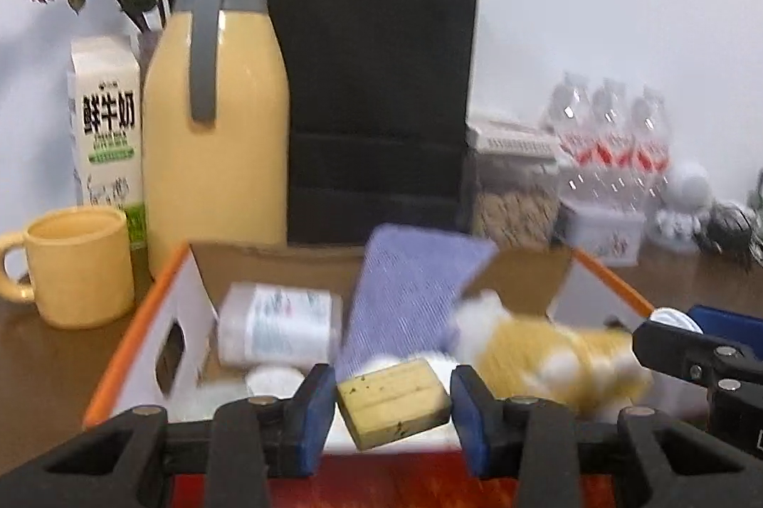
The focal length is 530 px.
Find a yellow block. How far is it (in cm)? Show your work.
Pixel: (393, 401)
Endpoints: (343, 419), (443, 386)
Apparent size = √((443 − 343)² + (419 − 386)²) = 105 px
Real size ≈ 2.8 cm
Distance from the camera = focal length × real size ÷ apparent size = 530 × 2.8 ÷ 105 = 14.1 cm
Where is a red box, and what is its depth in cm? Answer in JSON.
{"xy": [132, 376], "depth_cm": 23.6}
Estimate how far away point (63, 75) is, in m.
0.612
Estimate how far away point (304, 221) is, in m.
0.598
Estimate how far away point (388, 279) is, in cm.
36.8
